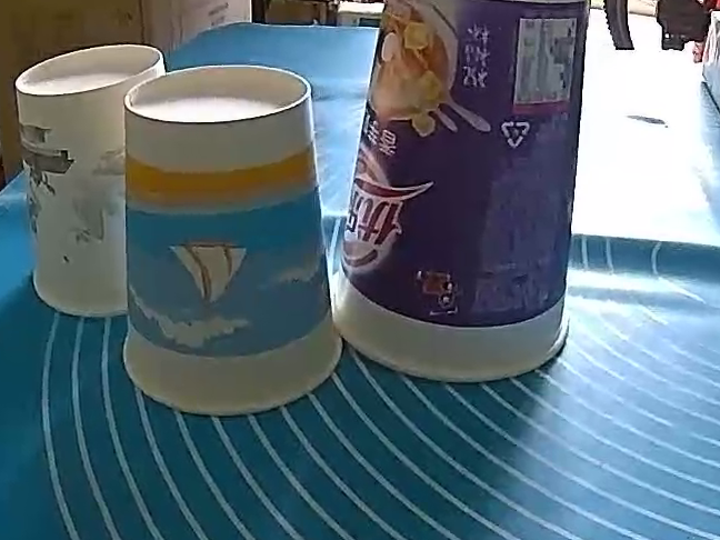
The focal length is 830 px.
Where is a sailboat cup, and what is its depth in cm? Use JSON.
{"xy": [228, 238], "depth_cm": 20.5}
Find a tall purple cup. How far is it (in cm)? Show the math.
Position in the image: (467, 155)
Opposite edges: (356, 147), (577, 163)
Span in pixels = √((577 - 356)² + (163 - 147)²) = 222 px
Actual span ≈ 6.2 cm
Depth = focal length · actual span / span in pixels = 830 · 6.2 / 222 = 23.2 cm
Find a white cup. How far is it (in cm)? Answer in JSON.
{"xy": [78, 177], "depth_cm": 23.9}
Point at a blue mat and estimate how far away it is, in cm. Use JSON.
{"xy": [522, 477], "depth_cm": 21.5}
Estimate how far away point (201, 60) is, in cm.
51.6
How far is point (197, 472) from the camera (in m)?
0.209
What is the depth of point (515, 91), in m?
0.203
